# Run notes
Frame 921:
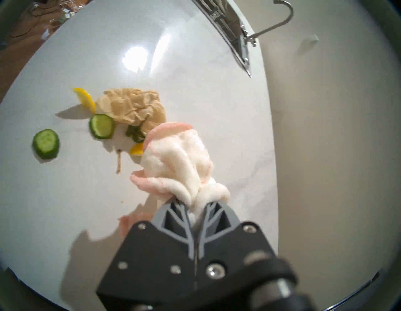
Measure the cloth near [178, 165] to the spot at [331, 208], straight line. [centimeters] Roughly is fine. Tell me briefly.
Just about 88 centimeters.

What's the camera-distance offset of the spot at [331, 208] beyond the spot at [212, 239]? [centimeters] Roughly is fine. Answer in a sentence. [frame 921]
I'd say 56 centimeters.

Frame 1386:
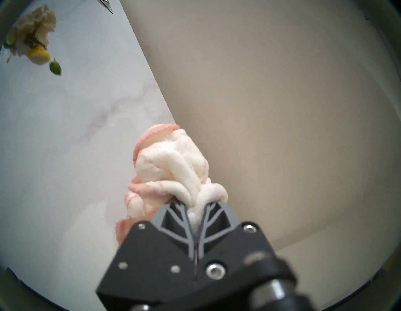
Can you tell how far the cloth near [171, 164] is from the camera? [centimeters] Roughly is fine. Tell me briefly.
Around 10 centimeters.

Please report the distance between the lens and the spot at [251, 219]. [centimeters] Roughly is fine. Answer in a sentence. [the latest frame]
That's 99 centimeters.

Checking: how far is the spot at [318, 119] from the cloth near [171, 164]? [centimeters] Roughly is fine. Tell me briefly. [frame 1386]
Roughly 112 centimeters in a straight line.

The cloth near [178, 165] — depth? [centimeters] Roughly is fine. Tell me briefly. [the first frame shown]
Roughly 10 centimeters.

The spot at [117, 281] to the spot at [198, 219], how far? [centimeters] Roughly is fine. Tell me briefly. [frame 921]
Around 5 centimeters, point to point.

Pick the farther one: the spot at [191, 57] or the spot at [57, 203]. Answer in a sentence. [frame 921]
The spot at [191, 57] is the more distant one.

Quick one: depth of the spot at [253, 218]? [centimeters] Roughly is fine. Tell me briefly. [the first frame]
44 centimeters from the camera.

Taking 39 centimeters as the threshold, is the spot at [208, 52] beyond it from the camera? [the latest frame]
Yes

